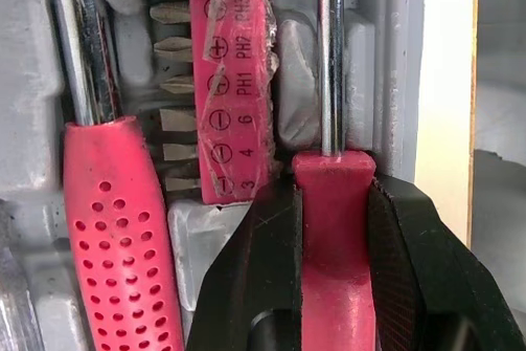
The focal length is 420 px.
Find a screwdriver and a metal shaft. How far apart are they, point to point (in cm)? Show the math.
Screwdriver: at (115, 207), depth ≈ 9.2 cm
Metal shaft: at (79, 5), depth ≈ 8.4 cm
Offset in the image plane ≈ 4.2 cm
Depth offset = 9.2 − 8.4 = 0.8 cm
Distance = √(offset in the image plane² + depth offset²) = √(4.2² + 0.8²) = 4.3 cm
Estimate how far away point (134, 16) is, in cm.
8.8
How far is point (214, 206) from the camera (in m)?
0.098
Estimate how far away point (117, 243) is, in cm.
9.4
